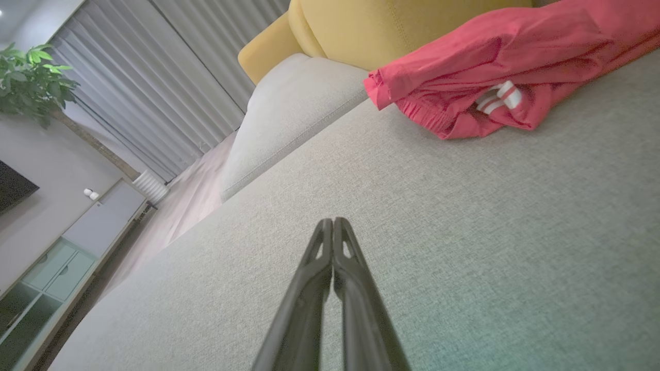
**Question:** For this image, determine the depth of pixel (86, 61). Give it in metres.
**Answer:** About 2.930 m.

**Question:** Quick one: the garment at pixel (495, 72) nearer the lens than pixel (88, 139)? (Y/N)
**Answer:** Y.

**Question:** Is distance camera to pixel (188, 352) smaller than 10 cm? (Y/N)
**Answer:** N.

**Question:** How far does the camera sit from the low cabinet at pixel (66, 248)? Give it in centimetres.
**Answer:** About 192.1 cm.

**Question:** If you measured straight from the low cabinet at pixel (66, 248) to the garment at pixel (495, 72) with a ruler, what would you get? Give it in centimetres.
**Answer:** About 284.0 cm.

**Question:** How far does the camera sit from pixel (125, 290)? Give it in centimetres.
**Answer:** About 45.2 cm.

